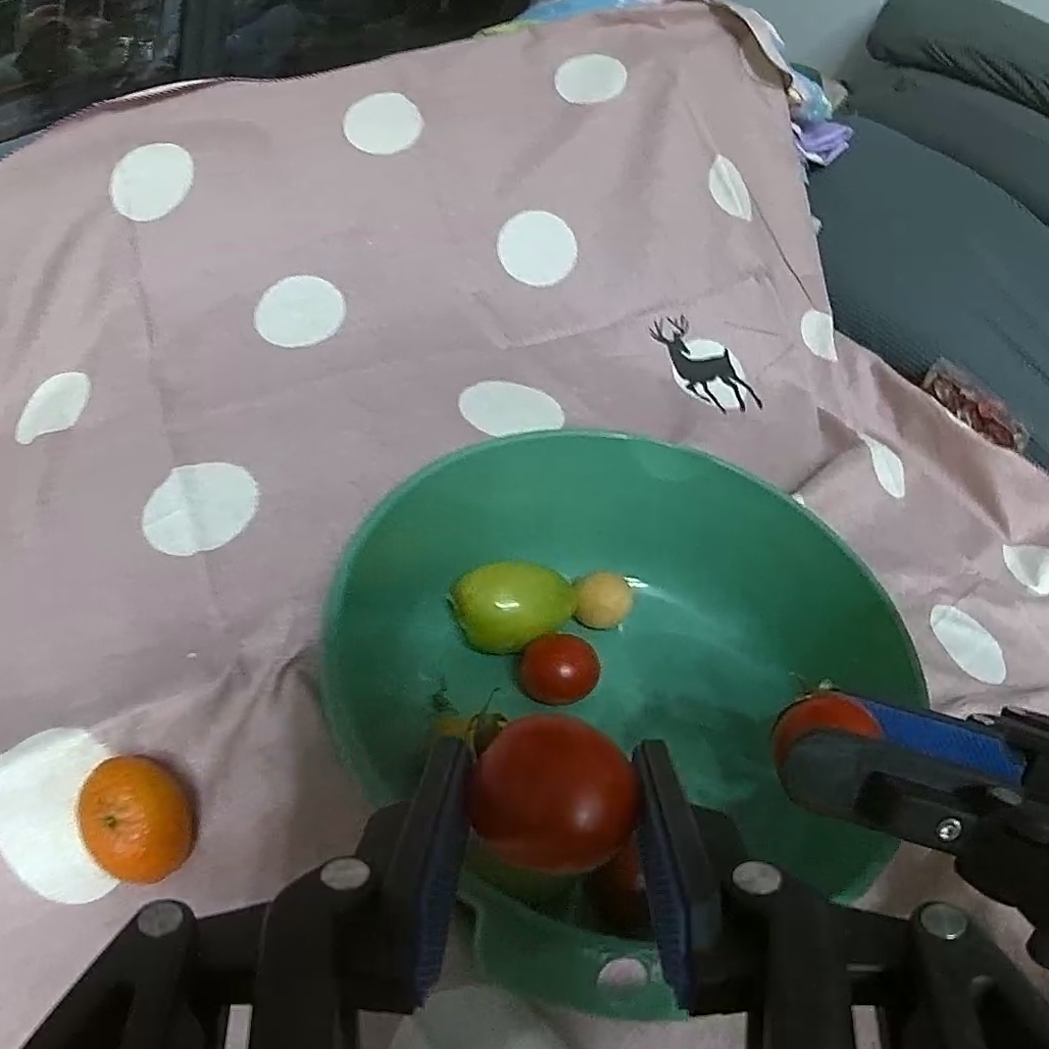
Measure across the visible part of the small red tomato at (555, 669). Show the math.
Physical size ~ 3.4 cm
Endpoints: (515, 669), (600, 669)
Size in the image = 600 - 515 = 85 px
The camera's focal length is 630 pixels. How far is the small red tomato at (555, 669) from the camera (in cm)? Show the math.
Distance = focal length * physical size / size in the image = 630 * 3.4 / 85 = 25.2 cm
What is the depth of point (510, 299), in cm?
46.7
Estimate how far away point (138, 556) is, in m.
0.264
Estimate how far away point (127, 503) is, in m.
0.283
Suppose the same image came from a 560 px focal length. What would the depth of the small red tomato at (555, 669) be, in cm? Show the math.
Distance = focal length * physical size / size in the image = 560 * 3.4 / 85 = 22.4 cm
